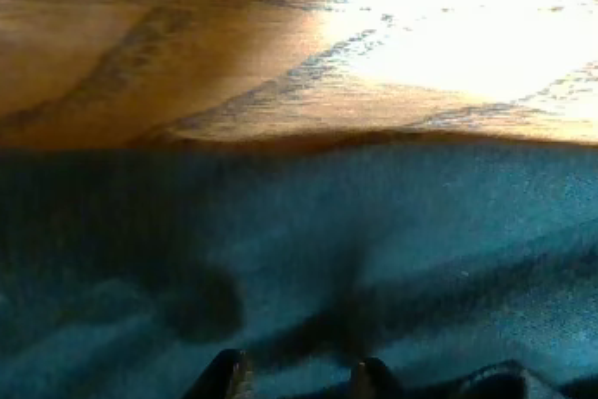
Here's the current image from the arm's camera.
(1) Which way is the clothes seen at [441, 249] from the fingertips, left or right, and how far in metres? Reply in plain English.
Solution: 0.025 m right, approximately.
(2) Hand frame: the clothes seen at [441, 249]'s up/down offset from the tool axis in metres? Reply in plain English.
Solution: You need 0.018 m up.
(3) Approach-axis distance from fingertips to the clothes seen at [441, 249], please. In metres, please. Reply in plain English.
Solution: Still 0.012 m.
